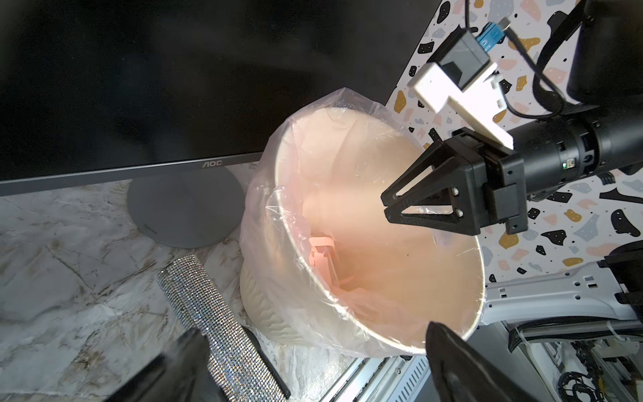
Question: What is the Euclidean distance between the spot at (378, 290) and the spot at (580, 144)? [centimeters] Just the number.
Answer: 27.6

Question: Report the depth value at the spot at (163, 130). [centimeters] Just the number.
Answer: 21.7

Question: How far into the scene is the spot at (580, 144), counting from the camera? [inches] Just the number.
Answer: 6.6

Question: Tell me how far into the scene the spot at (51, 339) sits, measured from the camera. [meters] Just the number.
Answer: 0.286

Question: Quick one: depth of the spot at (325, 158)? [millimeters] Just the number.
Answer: 335

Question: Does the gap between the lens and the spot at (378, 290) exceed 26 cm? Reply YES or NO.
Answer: YES

